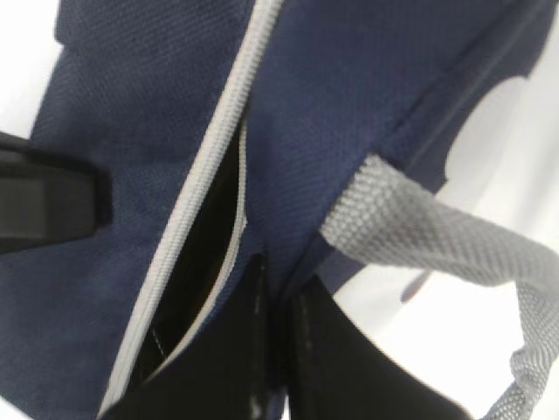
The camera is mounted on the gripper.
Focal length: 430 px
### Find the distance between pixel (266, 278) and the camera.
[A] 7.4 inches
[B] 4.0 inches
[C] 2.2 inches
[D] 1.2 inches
[B]

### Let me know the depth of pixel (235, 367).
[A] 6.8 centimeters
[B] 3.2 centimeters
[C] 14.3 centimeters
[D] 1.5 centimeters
[A]

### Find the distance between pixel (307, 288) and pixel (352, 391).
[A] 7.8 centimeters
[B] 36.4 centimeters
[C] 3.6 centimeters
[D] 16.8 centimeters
[C]

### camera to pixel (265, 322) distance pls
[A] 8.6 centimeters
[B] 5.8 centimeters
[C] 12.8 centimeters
[A]

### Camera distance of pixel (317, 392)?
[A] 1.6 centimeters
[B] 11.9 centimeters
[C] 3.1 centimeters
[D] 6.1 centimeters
[D]

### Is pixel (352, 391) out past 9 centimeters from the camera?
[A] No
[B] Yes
[A]

